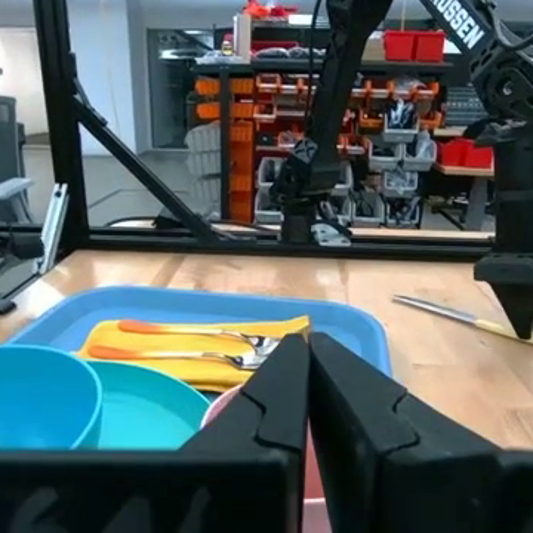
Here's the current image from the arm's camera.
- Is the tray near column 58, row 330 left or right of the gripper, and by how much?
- Left by 21.7 cm
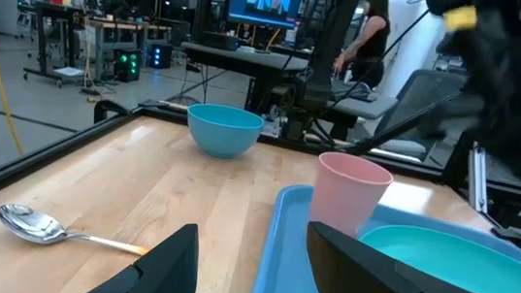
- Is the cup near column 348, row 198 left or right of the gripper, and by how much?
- Right by 13.6 cm
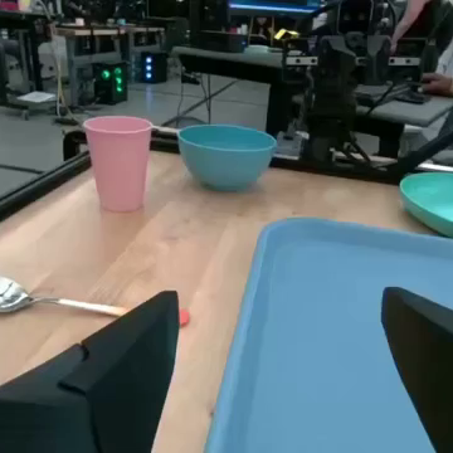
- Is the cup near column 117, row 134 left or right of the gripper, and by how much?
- Left by 15.5 cm
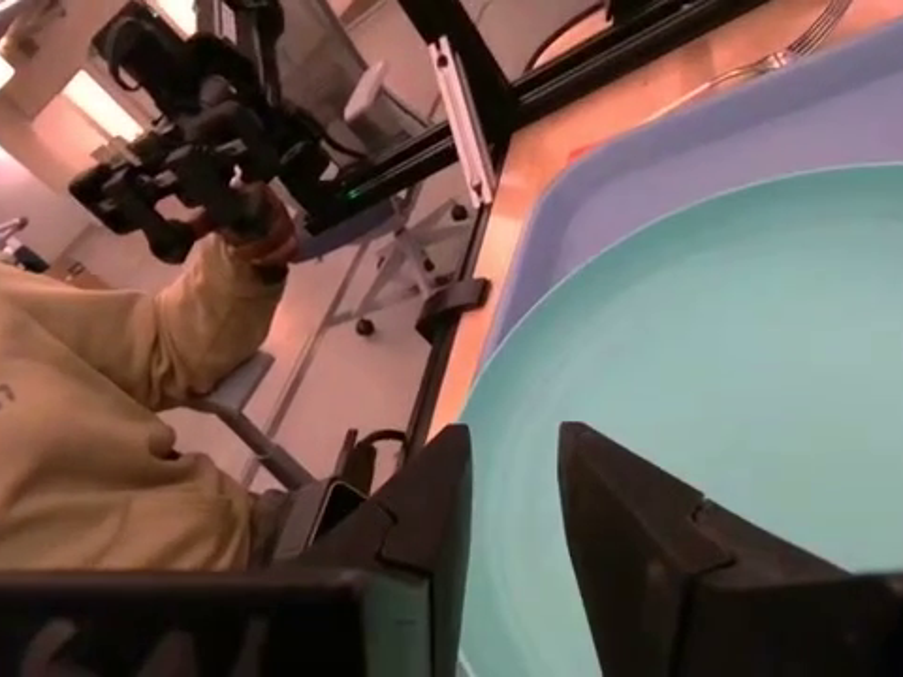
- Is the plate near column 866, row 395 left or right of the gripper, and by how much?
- Right by 13.4 cm
